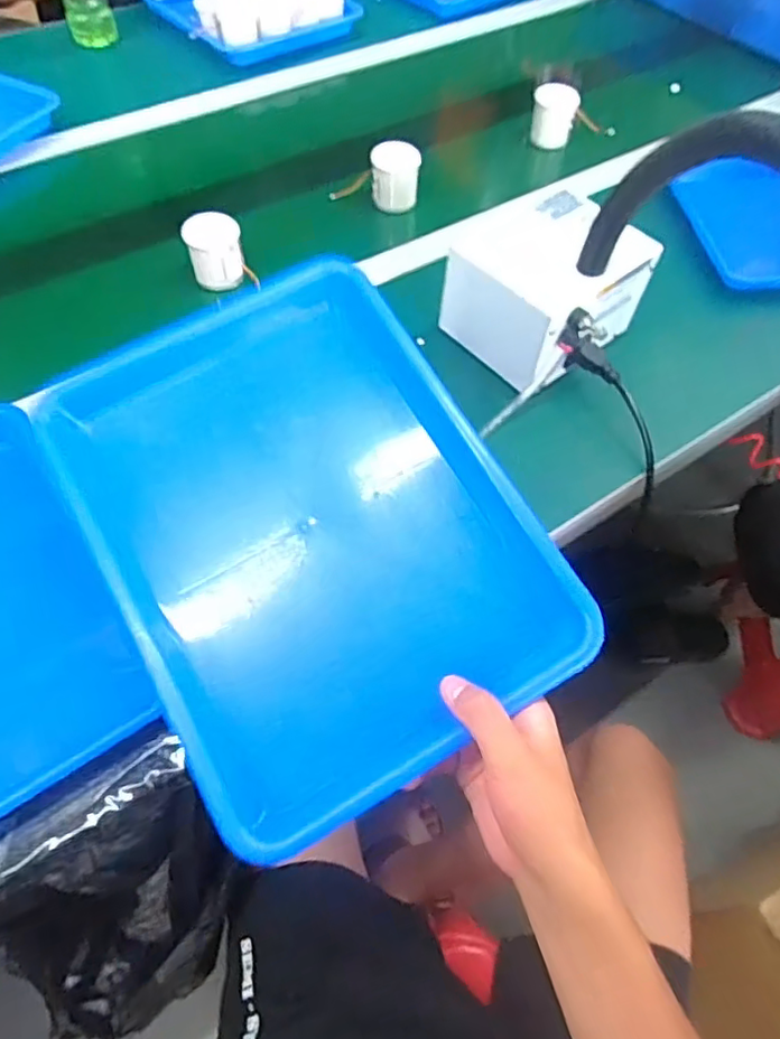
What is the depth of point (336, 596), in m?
0.417
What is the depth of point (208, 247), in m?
0.681
